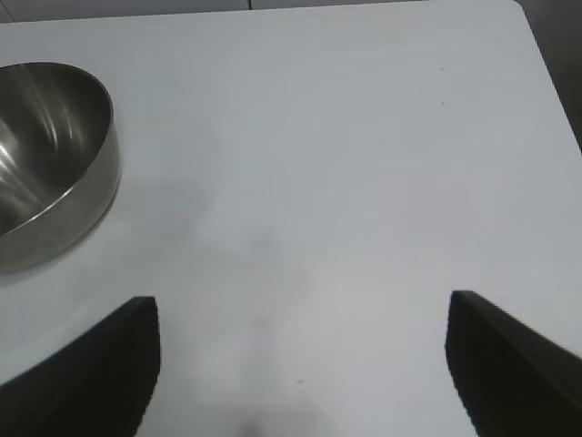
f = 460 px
### Camera-to-surface at (406, 204) range? Reply in plain English.
0.418 metres, roughly.

### Camera-to-surface at (166, 40) range? Reply in plain English.
0.601 metres, roughly.

### Camera-to-surface at (352, 340) range? Reply in plain English.
0.341 metres, roughly.

### Camera-to-surface at (51, 164) range? Reply in plain English.
0.461 metres, roughly.

### Camera-to-surface at (58, 200) range? Reply in plain English.
0.333 metres, roughly.

### Camera-to-surface at (219, 48) range? Reply in plain English.
0.586 metres, roughly.

